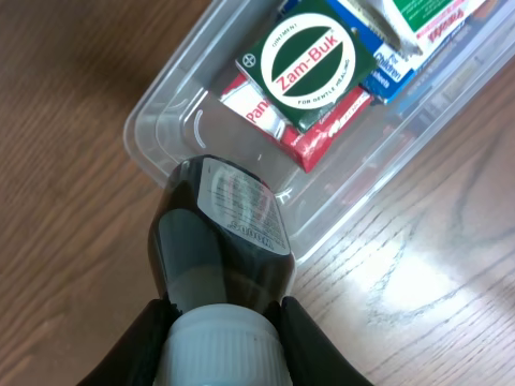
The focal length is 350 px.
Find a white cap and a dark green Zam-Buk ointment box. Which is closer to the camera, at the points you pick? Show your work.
White cap: pixel (222, 347), depth ≈ 7.2 cm
Dark green Zam-Buk ointment box: pixel (308, 62), depth ≈ 20.9 cm
Comparison: 7.2 < 20.9
Answer: white cap
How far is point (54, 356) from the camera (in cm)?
34.6
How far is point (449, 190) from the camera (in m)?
0.278
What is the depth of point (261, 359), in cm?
7.1
